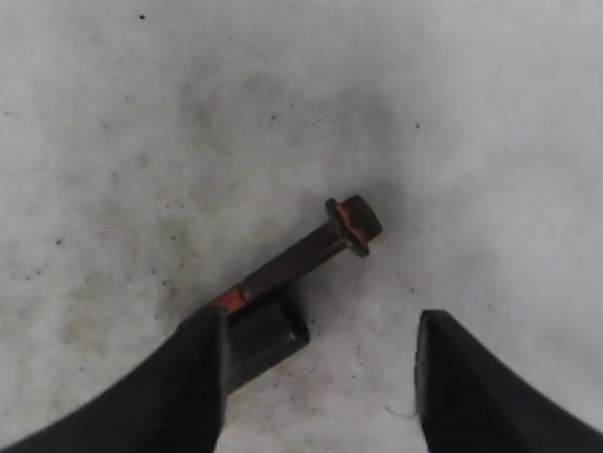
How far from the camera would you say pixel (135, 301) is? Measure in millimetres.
Around 177 millimetres.
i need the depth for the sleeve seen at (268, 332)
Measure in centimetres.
15.7 centimetres.
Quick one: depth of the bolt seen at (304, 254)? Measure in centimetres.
Depth: 15.7 centimetres.
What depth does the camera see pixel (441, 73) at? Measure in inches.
Estimated at 6.2 inches.
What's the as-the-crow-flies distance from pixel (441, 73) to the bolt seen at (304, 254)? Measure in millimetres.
I'd say 69 millimetres.
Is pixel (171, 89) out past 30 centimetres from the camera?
No
